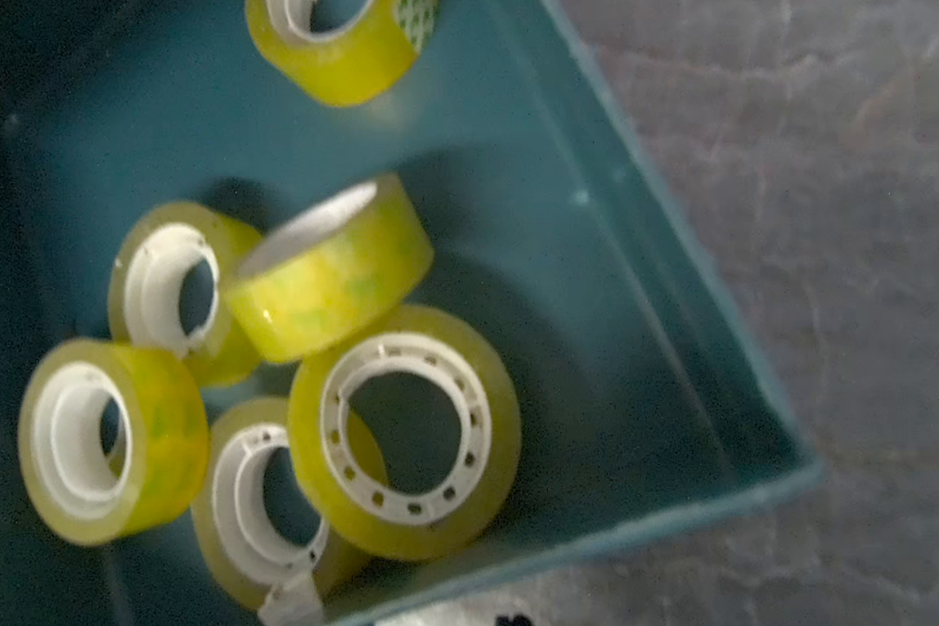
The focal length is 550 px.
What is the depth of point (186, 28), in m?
0.177
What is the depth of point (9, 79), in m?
0.189
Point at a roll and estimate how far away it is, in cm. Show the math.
Pixel: (93, 504)
Edge pixels: (19, 442), (208, 442)
Apparent size = 208 - 19 = 189 px
Actual size ≈ 4.7 cm
Depth = focal length × actual size / apparent size = 550 × 4.7 / 189 = 13.7 cm
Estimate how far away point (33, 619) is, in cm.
14.9
